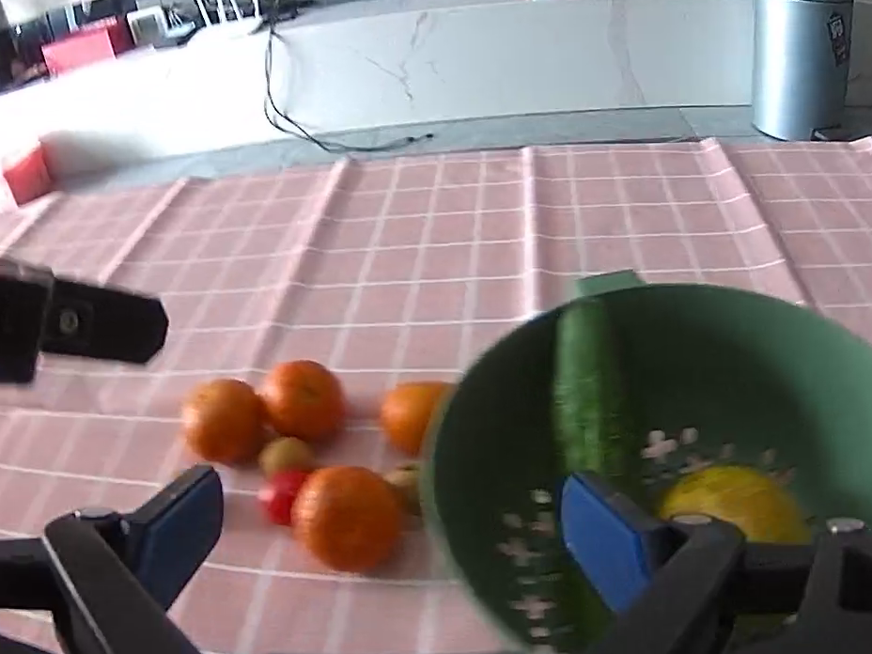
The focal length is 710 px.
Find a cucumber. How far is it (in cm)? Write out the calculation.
Position in the image: (590, 407)
Edges: (553, 410), (626, 393)
Size in the image = sqrt((626 - 553)**2 + (410 - 393)**2) = 75 px
Actual size ~ 2.9 cm
Distance from the camera = focal length * actual size / size in the image = 710 * 2.9 / 75 = 27.5 cm
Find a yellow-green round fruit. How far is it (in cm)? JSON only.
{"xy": [741, 495], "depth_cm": 22.3}
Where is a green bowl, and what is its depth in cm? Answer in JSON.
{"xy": [731, 377], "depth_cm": 29.7}
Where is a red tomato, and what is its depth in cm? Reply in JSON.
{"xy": [282, 487], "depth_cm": 32.0}
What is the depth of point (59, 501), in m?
0.359
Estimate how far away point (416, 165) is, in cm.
62.7
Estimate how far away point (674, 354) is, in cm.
30.5
